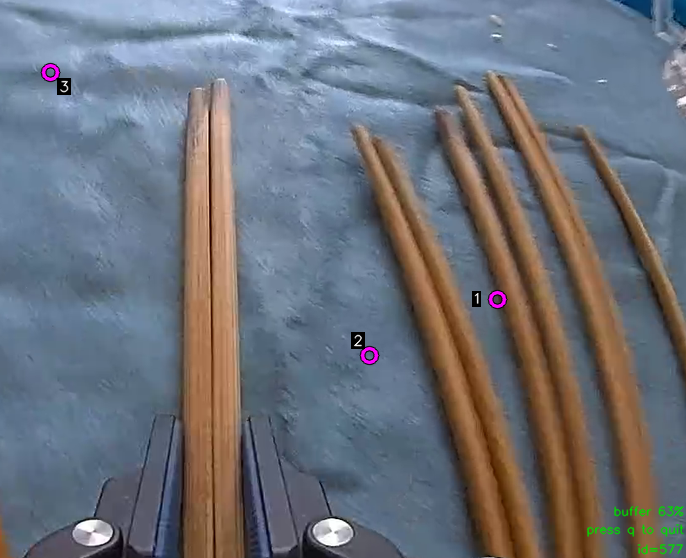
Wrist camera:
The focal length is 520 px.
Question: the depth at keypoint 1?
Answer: 6.7 inches

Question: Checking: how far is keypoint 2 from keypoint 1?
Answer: 2.1 inches

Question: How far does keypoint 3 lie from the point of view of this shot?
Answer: 6.5 inches

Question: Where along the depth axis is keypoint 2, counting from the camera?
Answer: 5.8 inches

